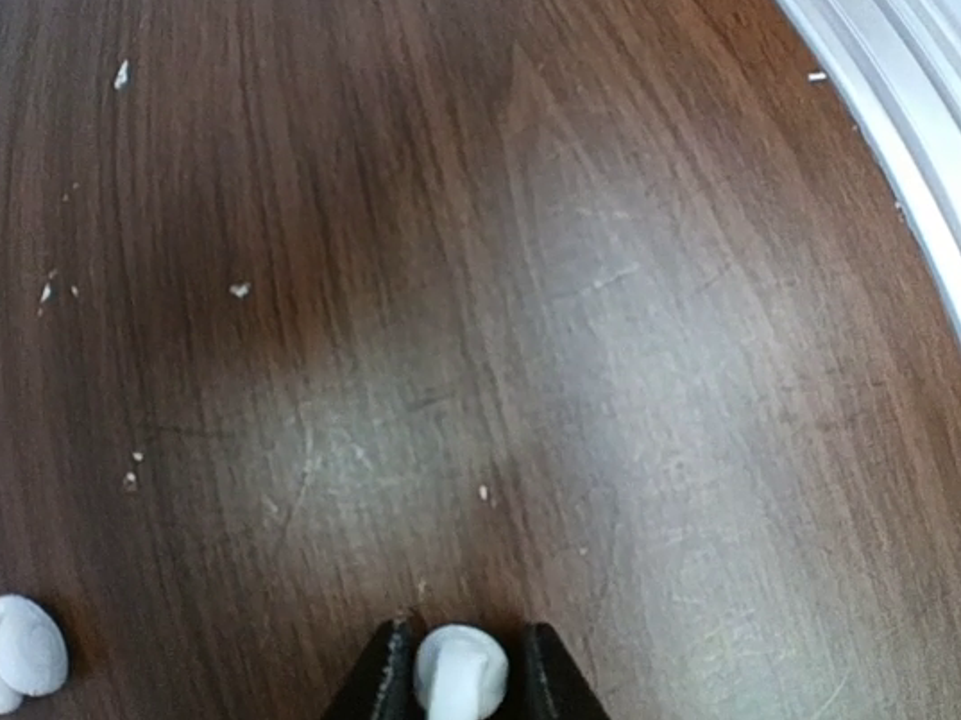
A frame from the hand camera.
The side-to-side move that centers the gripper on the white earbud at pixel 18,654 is 3.3 in left.
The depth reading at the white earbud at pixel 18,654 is 3.2 in.
